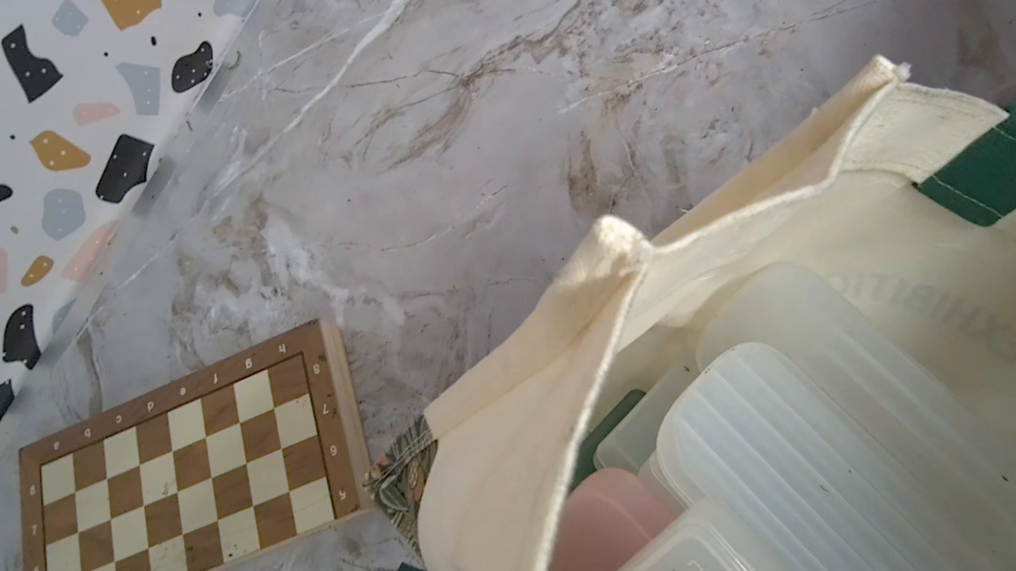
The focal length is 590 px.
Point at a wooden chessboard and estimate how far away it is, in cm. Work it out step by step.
Pixel: (224, 463)
Endpoints: (23, 544), (355, 409)
Size in pixels = √((355 − 23)² + (544 − 409)²) = 358 px
Physical size ≈ 23.7 cm
Distance = focal length × physical size ÷ size in pixels = 590 × 23.7 ÷ 358 = 39.1 cm
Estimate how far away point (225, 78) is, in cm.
50.2
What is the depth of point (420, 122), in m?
0.447
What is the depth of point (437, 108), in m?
0.448
